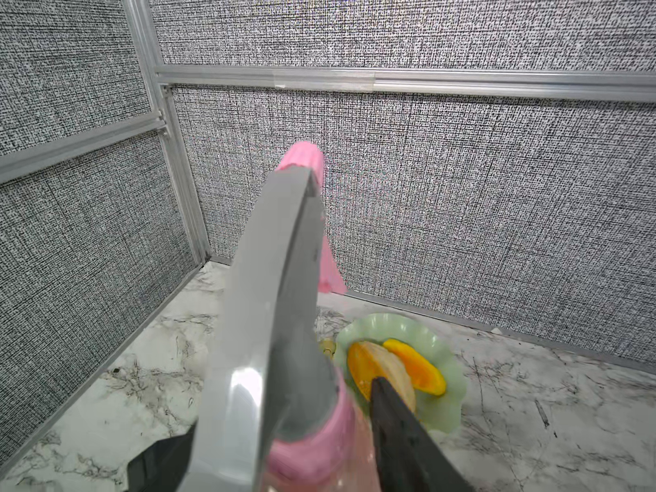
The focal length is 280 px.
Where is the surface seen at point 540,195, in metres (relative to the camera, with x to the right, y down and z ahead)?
(0.363, -0.082, 0.502)

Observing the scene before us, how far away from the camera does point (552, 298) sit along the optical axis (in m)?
0.590

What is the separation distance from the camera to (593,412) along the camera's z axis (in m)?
0.534

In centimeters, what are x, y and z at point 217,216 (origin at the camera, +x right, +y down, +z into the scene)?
(-31.8, -8.0, 76.2)

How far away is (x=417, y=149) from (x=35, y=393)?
833 mm

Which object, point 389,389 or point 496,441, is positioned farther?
point 496,441

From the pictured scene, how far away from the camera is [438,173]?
53.6 centimetres

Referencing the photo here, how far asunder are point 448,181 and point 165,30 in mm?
643

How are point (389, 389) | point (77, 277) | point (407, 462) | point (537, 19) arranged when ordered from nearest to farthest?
1. point (407, 462)
2. point (389, 389)
3. point (537, 19)
4. point (77, 277)

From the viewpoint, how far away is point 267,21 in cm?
48.4

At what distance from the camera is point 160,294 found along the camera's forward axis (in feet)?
2.376

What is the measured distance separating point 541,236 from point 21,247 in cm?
91.1

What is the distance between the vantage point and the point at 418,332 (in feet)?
1.893

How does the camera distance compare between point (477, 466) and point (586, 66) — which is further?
point (477, 466)

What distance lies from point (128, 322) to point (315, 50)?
0.706m

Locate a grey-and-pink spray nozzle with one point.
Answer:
(286, 298)

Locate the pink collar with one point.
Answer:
(323, 429)

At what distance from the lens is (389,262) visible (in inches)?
26.57

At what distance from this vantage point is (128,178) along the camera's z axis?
1.899 ft
